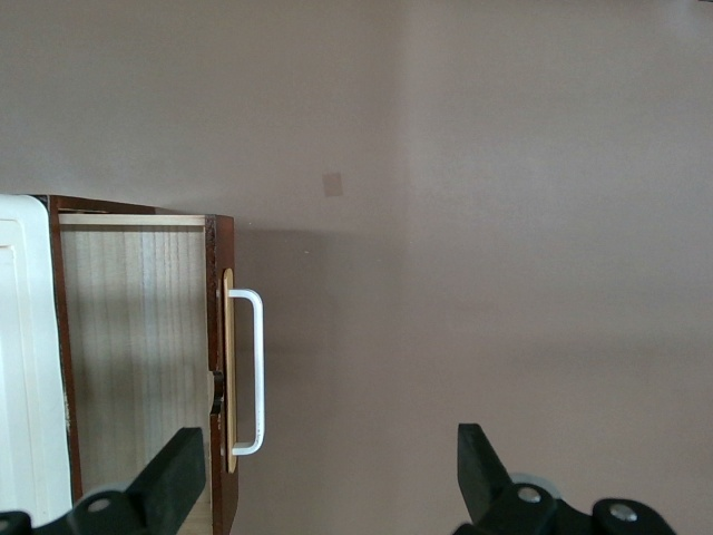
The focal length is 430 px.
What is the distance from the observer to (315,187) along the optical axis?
565 millimetres

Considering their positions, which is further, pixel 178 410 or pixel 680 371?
pixel 680 371

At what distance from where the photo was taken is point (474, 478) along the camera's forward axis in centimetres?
12.2

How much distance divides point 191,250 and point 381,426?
36.0cm

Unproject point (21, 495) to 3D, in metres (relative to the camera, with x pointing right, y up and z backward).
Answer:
(-0.249, -0.163, -0.319)

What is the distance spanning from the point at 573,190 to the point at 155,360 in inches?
21.87

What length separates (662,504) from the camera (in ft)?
2.121

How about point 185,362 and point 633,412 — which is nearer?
point 185,362

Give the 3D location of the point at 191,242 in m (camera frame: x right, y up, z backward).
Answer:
(-0.166, 0.031, -0.423)

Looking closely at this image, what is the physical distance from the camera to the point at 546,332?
0.605m

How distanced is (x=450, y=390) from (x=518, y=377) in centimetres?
9.9

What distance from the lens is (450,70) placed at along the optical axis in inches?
21.87

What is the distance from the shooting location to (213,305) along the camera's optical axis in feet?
1.275

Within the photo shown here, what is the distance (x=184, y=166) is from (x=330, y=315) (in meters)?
0.271

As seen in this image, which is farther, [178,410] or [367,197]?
[367,197]

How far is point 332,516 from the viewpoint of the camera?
0.622m

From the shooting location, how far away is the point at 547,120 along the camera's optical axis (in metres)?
0.569

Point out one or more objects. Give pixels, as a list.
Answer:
- handle (254, 373)
